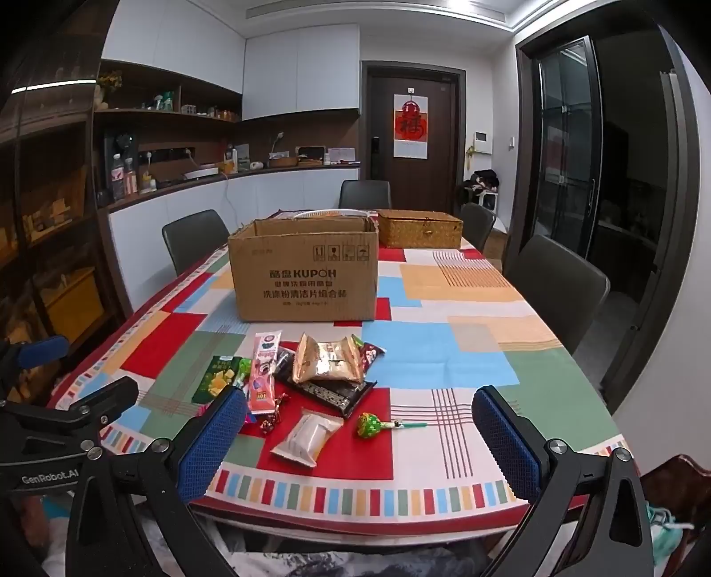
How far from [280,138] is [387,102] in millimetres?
1083

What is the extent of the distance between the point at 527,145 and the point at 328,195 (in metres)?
1.677

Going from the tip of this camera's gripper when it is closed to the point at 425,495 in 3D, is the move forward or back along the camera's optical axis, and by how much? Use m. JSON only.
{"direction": "forward", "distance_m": 0.073}

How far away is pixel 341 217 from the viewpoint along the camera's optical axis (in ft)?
1.683

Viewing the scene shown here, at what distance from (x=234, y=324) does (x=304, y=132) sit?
92.06 inches

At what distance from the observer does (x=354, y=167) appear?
2045 mm

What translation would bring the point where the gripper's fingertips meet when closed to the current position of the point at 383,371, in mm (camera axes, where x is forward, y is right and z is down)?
(225, 31, 51)

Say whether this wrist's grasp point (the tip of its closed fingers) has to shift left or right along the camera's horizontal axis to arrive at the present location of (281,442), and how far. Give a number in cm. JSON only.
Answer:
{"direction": "left", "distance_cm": 7.8}

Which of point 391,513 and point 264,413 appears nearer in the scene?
point 391,513

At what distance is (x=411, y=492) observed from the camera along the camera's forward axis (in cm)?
20.6

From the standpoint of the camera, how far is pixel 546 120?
1.259m

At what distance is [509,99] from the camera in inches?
60.33

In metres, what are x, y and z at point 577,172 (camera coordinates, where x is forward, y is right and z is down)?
(1.100, 1.300, -0.795)

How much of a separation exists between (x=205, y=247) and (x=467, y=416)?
116.2 cm

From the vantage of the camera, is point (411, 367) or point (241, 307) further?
point (241, 307)

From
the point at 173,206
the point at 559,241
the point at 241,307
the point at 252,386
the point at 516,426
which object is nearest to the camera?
the point at 516,426

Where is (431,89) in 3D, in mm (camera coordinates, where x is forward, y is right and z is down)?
(1990, 706, -2110)

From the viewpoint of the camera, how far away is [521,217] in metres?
1.798

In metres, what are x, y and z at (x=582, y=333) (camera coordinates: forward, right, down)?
(0.434, 0.470, 0.060)

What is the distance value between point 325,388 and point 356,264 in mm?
187

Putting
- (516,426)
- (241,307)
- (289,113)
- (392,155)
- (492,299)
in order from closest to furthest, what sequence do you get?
(516,426), (241,307), (492,299), (289,113), (392,155)

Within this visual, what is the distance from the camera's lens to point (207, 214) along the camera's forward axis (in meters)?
1.083

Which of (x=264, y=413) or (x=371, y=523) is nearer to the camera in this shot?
(x=371, y=523)

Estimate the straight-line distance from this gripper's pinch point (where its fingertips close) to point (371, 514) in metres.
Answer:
0.157

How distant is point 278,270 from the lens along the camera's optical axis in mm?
404

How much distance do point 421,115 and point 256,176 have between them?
1663 mm

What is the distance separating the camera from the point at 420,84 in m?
1.974
